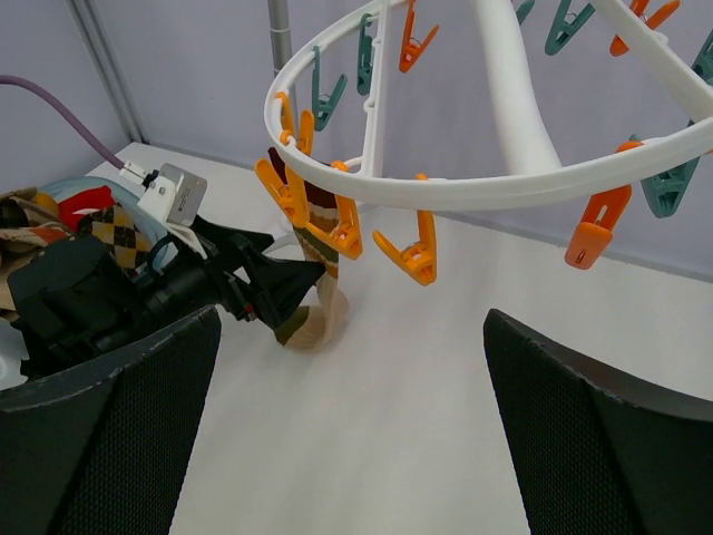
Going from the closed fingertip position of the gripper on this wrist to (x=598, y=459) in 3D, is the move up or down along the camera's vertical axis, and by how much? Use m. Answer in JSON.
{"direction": "down", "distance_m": 0.017}

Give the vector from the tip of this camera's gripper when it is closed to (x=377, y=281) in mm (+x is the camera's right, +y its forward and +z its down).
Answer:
(29, 458, 2)

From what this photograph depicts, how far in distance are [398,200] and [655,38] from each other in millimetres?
157

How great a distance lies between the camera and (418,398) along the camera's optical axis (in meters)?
0.487

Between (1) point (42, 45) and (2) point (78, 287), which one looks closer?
(2) point (78, 287)

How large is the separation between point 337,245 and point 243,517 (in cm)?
29.5

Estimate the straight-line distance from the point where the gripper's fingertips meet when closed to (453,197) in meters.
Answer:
0.083

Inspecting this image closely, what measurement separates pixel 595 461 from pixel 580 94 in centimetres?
56.4

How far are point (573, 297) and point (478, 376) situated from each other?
19.0 centimetres

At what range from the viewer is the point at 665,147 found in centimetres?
17.6

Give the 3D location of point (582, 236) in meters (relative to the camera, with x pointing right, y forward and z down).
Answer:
(0.105, 0.204, -0.014)

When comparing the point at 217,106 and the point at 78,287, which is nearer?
the point at 78,287

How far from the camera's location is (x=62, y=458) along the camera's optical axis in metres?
0.072

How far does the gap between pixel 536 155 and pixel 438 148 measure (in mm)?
491

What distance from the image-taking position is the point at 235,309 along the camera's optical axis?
401mm

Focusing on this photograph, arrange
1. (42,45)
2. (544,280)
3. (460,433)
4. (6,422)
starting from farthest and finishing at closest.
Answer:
(42,45), (544,280), (460,433), (6,422)

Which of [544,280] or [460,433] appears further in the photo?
[544,280]

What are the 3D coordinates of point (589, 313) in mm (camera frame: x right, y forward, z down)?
(302, 565, 61)

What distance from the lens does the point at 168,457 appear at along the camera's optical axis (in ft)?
0.365

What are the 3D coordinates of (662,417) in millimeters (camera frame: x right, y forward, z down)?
(44, 63, 22)

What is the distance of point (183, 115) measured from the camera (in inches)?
32.13

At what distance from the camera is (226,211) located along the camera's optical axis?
2.367 ft

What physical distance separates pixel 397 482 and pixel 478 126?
467mm

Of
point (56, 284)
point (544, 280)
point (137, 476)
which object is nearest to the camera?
point (137, 476)

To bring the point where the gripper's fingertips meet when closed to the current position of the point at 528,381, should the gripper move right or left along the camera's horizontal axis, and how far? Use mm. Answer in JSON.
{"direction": "right", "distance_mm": 47}

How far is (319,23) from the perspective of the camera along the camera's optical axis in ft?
1.976

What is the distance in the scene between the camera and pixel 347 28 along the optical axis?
1.290 feet
